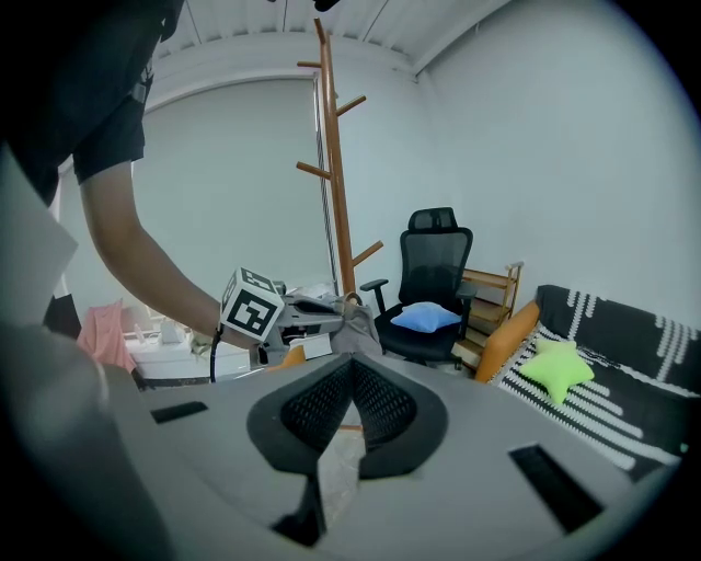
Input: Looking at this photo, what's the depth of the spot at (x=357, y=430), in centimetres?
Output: Roughly 71.1 cm from the viewpoint.
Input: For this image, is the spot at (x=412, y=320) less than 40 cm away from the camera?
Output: no
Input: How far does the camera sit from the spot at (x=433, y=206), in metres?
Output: 1.434 m, roughly.
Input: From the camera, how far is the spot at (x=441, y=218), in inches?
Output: Close to 41.7 in.
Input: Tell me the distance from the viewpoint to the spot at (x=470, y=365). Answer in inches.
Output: About 40.0 in from the camera.
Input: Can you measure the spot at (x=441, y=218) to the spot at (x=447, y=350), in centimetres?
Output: Approximately 85.5 cm.
